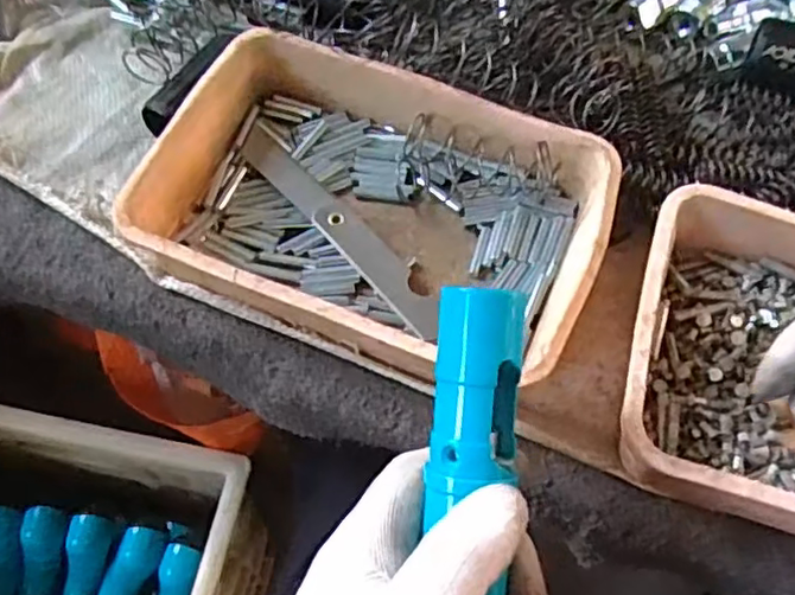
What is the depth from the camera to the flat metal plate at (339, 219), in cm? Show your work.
Opposite edges: (248, 131), (437, 327)
Actual size across the view ≈ 13.3 cm
Size in the image = √((437 - 248)² + (327 - 131)²) = 272 px
Focal length ≈ 740 px
Depth = focal length × actual size / size in the image = 740 × 13.3 / 272 = 36.2 cm
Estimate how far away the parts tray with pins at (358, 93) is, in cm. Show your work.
Opposite edges: (156, 137), (592, 291)
Actual size across the view ≈ 21.4 cm
Size in the image = √((592 - 156)² + (291 - 137)²) = 462 px
Depth = focal length × actual size / size in the image = 740 × 21.4 / 462 = 34.3 cm
